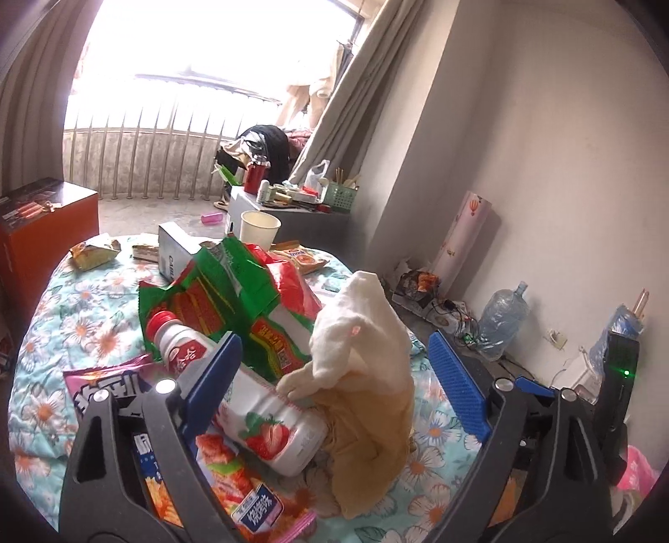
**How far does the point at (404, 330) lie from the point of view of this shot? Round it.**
About 22 cm

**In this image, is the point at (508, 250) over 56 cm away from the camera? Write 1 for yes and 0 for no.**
1

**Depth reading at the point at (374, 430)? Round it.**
About 21 cm

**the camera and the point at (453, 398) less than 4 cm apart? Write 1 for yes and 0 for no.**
0

